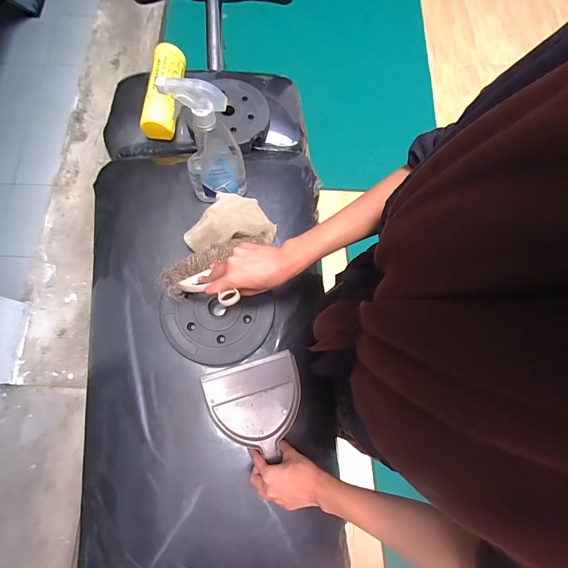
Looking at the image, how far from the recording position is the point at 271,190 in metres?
0.610

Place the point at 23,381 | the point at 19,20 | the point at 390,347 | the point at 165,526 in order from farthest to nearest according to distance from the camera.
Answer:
1. the point at 19,20
2. the point at 23,381
3. the point at 165,526
4. the point at 390,347

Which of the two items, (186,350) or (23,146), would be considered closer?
(186,350)

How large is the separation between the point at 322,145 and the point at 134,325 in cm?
130.6

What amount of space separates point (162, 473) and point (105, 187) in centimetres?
53.1

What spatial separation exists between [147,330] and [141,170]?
31.0 centimetres

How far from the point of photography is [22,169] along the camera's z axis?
1550mm

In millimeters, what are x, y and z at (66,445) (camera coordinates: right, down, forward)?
(-732, 542, 1023)

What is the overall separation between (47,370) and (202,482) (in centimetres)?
86.6

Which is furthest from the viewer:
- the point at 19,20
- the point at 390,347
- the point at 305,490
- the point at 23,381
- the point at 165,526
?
the point at 19,20

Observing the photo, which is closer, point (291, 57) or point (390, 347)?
point (390, 347)

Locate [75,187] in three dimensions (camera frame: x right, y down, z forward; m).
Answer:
(-0.815, -0.375, 1.216)

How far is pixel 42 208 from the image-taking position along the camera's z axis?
1428mm

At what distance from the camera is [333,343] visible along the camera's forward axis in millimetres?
423

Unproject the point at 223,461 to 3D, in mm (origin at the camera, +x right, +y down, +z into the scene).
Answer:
(-99, 287, 501)

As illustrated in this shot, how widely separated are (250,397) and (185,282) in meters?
0.223

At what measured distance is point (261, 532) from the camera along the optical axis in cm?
50.4

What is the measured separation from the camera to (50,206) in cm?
118.3

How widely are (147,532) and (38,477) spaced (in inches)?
31.87

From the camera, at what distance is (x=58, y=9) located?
58.87 inches

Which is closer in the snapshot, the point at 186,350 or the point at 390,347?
the point at 390,347

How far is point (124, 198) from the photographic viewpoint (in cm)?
59.0

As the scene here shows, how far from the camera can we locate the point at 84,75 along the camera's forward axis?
54.97 inches
